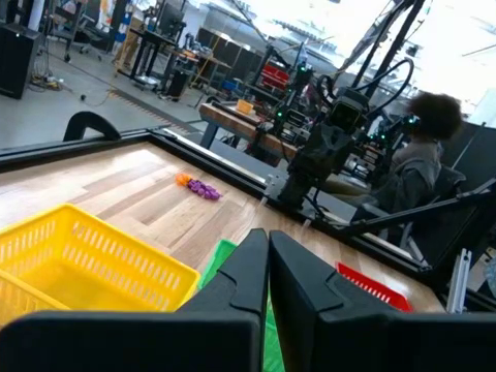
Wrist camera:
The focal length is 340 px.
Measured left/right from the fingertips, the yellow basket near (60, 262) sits 187mm to the left.
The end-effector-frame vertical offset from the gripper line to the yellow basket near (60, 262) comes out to 124mm down.
